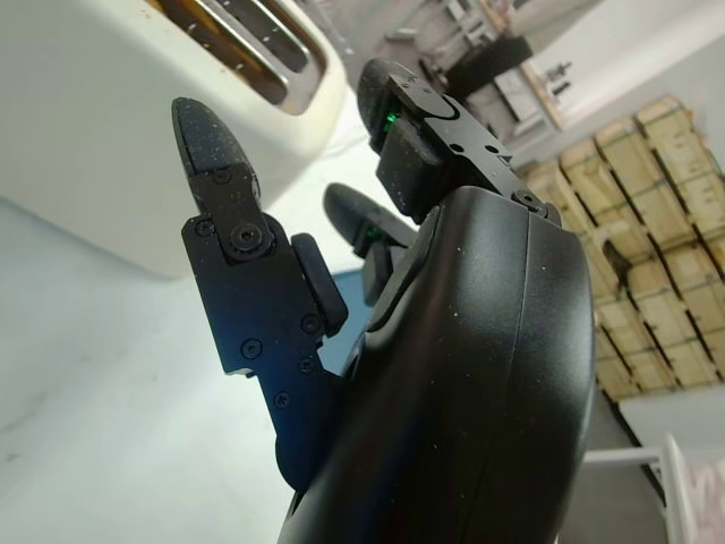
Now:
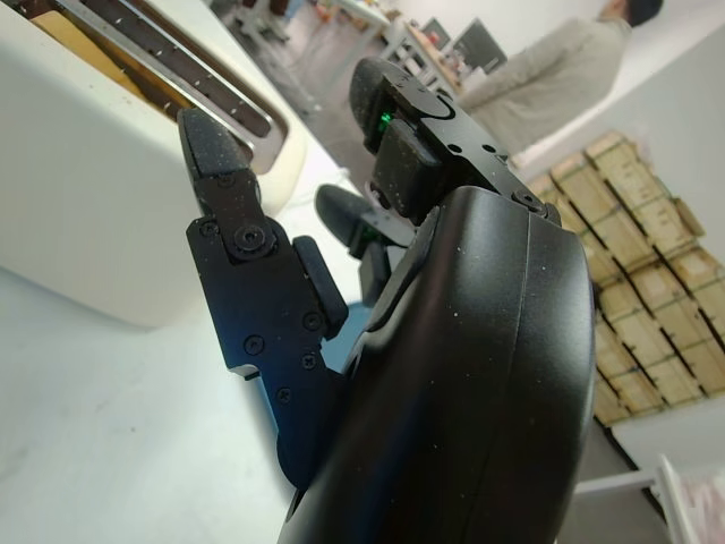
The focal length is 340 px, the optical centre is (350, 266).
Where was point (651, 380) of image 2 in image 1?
[668, 360]
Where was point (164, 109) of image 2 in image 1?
[189, 31]
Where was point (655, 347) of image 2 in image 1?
[677, 329]
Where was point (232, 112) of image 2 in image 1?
[265, 40]
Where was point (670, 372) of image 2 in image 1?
[688, 354]
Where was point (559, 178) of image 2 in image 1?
[603, 144]
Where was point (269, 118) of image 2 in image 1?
[305, 49]
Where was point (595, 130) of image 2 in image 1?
[649, 93]
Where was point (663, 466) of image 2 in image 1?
[669, 446]
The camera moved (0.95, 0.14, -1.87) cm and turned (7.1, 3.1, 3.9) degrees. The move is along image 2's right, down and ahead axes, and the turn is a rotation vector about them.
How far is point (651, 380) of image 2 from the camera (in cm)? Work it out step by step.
Match in image 1: (668, 360)
Lens distortion: small
Without the rotation = (668, 360) rotated by (-7.1, -3.1, -3.9) degrees = (653, 380)
Parallax in x = 653 - 651 = 2 px, too small to triangulate
Depth: about 294.9 cm
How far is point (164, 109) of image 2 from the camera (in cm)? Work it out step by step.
Match in image 1: (189, 31)
Lens distortion: small
Without the rotation = (189, 31) rotated by (-7.1, -3.1, -3.9) degrees = (165, 94)
Parallax in y = 94 - 109 = -15 px
Pixels from centre = 94 - 266 = -172 px
Depth = (focal length * move down - pixels from centre * move ahead) / parallax = (340 * 0.14 - (-172) * (-1.87)) / (-15) = (47.6 - 321.64) / (-15) = -274.04 / (-15) = 18.3 cm
